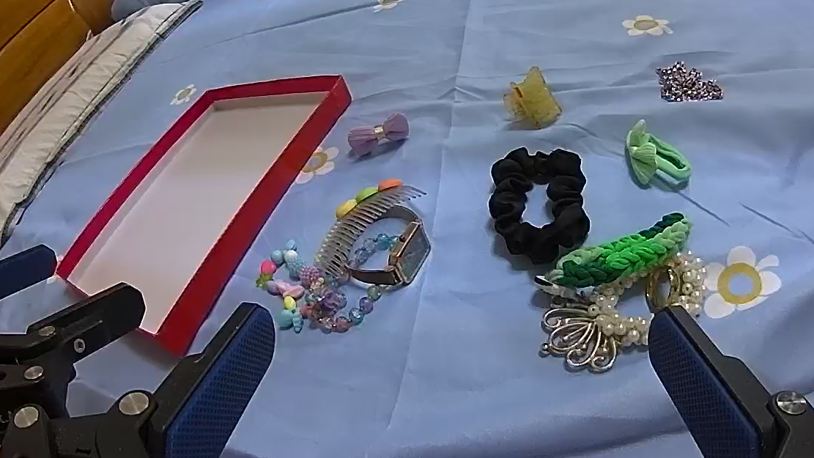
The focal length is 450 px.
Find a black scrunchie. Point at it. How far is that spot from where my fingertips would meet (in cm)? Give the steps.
Where the fingertips would meet: at (461, 301), depth ~ 12.9 cm
Black scrunchie: at (560, 168), depth ~ 27.4 cm
Ahead = object depth - fingertip depth = 27.4 - 12.9 = 14.5 cm
Right of the fingertips ~ 6.2 cm
Down from the fingertips ~ -4.2 cm
Straight-line distance = sqrt(ahead**2 + right**2 + down**2) = sqrt(14.5**2 + 6.2**2 + (-4.2)**2) = 16.3 cm
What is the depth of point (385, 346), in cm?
22.9
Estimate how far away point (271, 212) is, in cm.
32.7
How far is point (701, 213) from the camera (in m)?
0.240
